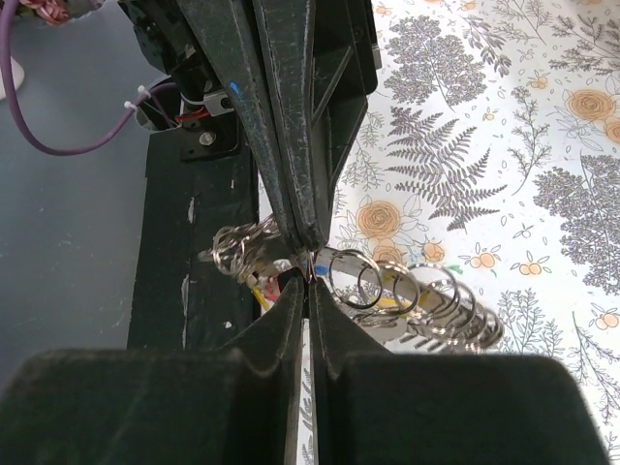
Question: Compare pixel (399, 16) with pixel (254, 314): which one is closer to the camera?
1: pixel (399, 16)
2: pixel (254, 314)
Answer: 2

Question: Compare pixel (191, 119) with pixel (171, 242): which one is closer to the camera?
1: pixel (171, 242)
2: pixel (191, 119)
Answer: 1

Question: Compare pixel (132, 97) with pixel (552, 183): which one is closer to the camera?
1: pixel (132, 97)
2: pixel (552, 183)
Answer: 2

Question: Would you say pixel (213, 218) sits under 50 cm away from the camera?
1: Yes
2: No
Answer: 1

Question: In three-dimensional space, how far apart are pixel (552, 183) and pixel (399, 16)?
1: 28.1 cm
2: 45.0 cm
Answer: 1

